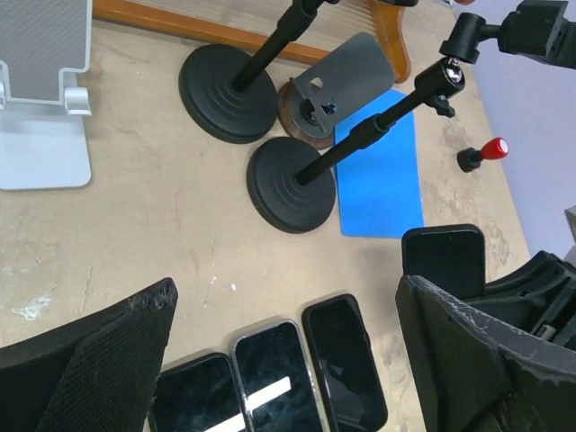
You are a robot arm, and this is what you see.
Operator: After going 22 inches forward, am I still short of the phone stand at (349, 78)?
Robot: no
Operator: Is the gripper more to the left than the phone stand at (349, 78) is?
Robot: yes
